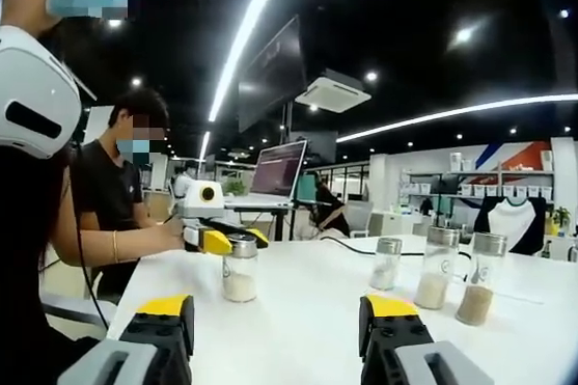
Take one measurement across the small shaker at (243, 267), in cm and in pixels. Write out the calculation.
Real size: about 4.3 cm
Endpoints: (223, 266), (256, 268)
Size in the image = sqrt((256 - 223)^2 + (268 - 266)^2) = 33 px
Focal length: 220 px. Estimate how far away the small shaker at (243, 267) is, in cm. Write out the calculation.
Depth = focal length * real size / size in the image = 220 * 4.3 / 33 = 28.7 cm
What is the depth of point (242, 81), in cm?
108.6
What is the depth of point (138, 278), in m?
0.29
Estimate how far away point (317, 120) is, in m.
4.66
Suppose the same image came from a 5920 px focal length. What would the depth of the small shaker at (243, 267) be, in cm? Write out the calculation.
Depth = focal length * real size / size in the image = 5920 * 4.3 / 33 = 771.4 cm
